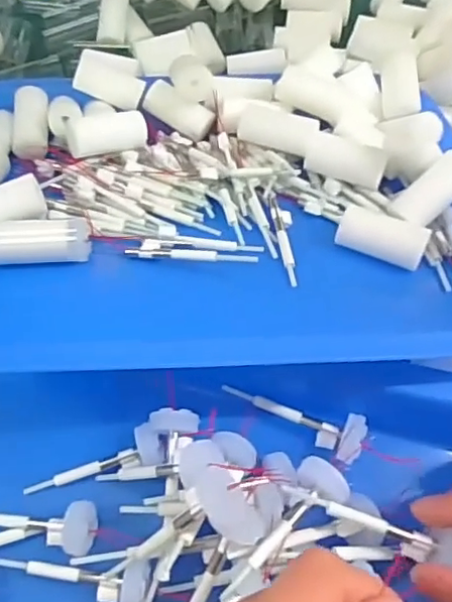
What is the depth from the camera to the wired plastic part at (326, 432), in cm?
25.7
